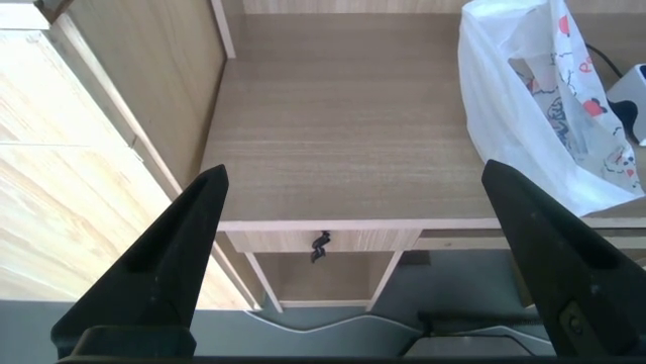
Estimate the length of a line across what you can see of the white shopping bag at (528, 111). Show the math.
True size ≈ 20.7 cm
Edge pixels: (472, 137), (598, 80)
Apparent size = √((598 − 472)² + (137 − 80)²) = 138 px
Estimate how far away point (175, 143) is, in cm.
42.6
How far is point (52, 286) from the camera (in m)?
0.825
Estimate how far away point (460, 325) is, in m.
1.027
